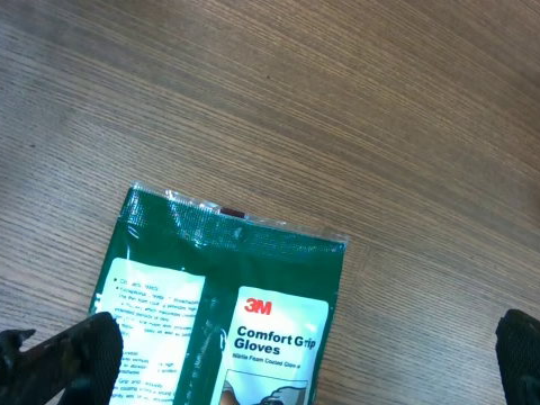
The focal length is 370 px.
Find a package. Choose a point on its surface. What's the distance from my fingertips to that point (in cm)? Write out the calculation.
Where the fingertips would meet: at (308, 332), depth ≈ 9.5 cm
Package: at (216, 288), depth ≈ 21.0 cm
Forward = object depth - fingertip depth = 21.0 - 9.5 = 11.5 cm
Right of the fingertips ≈ -5.4 cm
Down from the fingertips ≈ 1.5 cm
Straight-line distance = sqrt(forward^2 + right^2 + down^2) = sqrt(11.5^2 + (-5.4)^2 + 1.5^2) = 12.8 cm
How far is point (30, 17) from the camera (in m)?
0.205
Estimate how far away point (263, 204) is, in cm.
23.6
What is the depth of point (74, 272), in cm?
19.9
